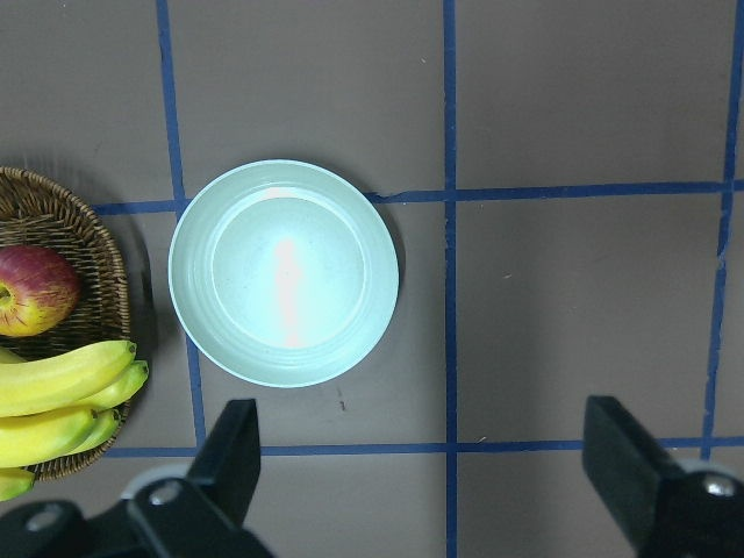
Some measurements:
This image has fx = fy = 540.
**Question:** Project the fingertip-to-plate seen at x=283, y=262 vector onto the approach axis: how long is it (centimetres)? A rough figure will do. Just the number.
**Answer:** 32

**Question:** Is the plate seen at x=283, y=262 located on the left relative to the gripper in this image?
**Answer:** Yes

